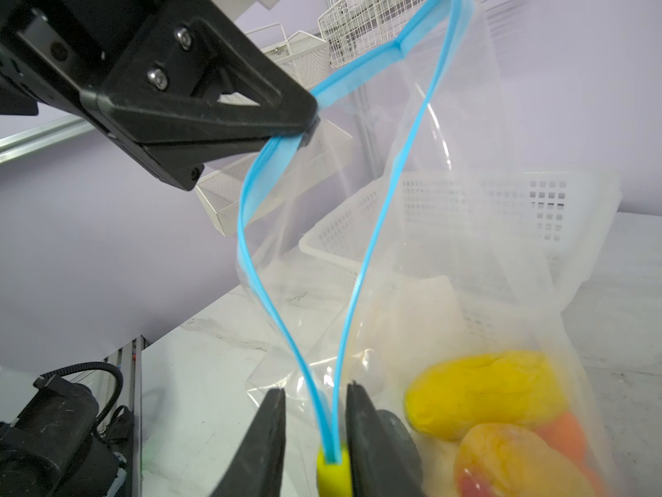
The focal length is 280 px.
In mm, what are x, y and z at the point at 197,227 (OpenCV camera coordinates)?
(-304, -44, 613)

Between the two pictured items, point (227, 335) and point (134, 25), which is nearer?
point (134, 25)

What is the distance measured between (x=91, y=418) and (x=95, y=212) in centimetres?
37.2

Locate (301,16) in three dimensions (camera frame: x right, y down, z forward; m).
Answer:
(-0.070, -0.498, 0.621)

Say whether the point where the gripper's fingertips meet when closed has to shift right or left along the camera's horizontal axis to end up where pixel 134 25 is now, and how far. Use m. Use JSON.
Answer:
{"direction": "left", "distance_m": 0.074}

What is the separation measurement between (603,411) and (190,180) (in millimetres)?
370

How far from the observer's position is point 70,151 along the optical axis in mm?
462

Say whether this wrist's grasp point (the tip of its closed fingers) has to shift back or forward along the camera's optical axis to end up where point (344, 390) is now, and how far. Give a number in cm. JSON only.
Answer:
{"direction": "forward", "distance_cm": 23.5}

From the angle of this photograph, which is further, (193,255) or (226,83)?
(193,255)

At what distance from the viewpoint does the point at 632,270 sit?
35.7 cm

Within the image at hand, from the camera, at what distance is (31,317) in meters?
0.491

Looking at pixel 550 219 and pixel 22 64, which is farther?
pixel 550 219

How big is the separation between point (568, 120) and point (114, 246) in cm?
83.3

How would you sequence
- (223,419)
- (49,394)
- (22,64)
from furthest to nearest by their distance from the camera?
(223,419)
(49,394)
(22,64)

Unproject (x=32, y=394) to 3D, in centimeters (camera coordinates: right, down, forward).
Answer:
(-30.6, 14.0, 26.7)

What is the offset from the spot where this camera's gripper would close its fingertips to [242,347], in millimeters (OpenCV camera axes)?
(-144, 108, 369)

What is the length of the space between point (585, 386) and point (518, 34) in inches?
18.51

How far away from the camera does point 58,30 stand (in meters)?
0.092

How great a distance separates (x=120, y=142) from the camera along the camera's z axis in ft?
0.398

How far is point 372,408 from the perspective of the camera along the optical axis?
8.2cm

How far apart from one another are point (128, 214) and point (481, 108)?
2.337 ft

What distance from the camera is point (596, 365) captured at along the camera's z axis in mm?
288

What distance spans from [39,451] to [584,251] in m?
0.528

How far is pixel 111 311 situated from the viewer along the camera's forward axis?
1.836 ft

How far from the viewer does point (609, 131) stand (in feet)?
1.397

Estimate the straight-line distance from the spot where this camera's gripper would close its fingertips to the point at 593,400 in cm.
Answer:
30.4

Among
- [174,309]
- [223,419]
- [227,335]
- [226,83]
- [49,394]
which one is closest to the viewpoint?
[226,83]
